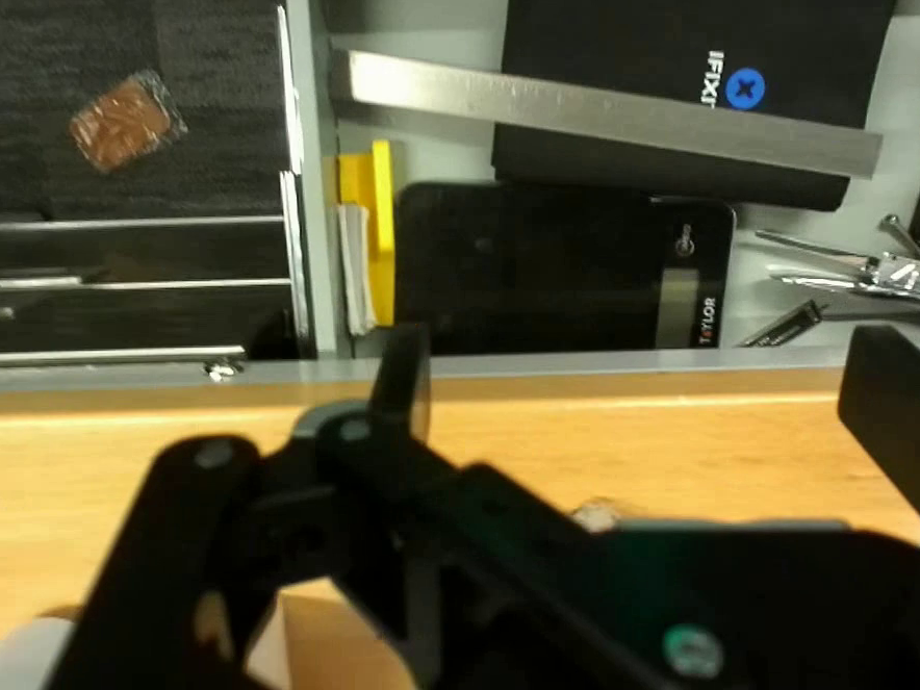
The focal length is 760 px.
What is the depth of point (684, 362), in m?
0.399
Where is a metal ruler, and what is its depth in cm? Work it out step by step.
Pixel: (376, 79)
Edges: (333, 72), (877, 156)
Span in the image = sqrt((877 - 333)^2 + (156 - 72)^2) = 550 px
Real span ≈ 31.3 cm
Depth = focal length * real span / span in the image = 760 * 31.3 / 550 = 43.3 cm
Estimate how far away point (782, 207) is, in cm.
48.0
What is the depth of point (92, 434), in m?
0.372
